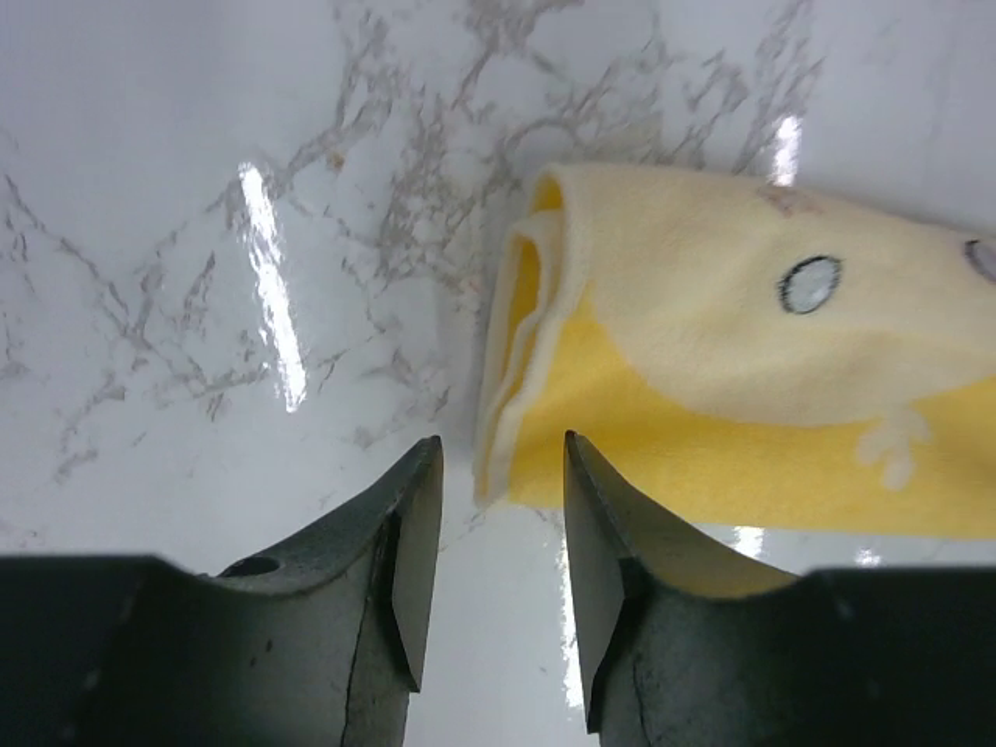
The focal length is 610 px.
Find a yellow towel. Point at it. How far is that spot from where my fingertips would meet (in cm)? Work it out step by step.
Where the fingertips would meet: at (500, 452), depth ≈ 14.9 cm
Yellow towel: at (772, 354), depth ≈ 20.0 cm
Ahead = object depth − fingertip depth = 20.0 − 14.9 = 5.1 cm
Right of the fingertips ≈ 8.9 cm
Down from the fingertips ≈ -2.6 cm
Distance = √(ahead² + right² + down²) = √(5.1² + 8.9² + (-2.6)²) = 10.6 cm
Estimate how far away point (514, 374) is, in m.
0.180
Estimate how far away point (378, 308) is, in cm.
19.4
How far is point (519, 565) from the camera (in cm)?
24.4
